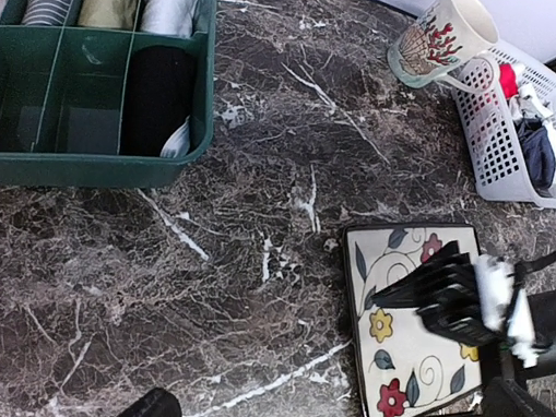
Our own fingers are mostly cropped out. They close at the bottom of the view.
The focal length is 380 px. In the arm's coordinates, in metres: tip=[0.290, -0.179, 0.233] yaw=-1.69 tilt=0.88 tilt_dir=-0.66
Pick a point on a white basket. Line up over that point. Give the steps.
White basket: pixel (503, 180)
Where the gripper would land: (185, 353)
Gap right in the picture ≈ 0.362 m
Gap up in the picture ≈ 0.196 m
Picture right, in the arm's axes = (cos(yaw), sin(yaw)) = (cos(-1.69), sin(-1.69)) = (-0.119, -0.993)
Picture up, in the arm's axes = (-sin(yaw), cos(yaw)) = (0.993, -0.119)
Move = gap right * picture right + gap up * picture up = 0.362 * (-0.119, -0.993) + 0.196 * (0.993, -0.119) = (0.152, -0.383) m
New position = tip + move = (0.290, -0.179) + (0.152, -0.383) = (0.442, -0.562) m
Distance to move = sqrt(0.152^2 + (-0.383)^2) = 0.412 m
Lined up already (within 0.02 m)? 0.412 >= 0.02, so no
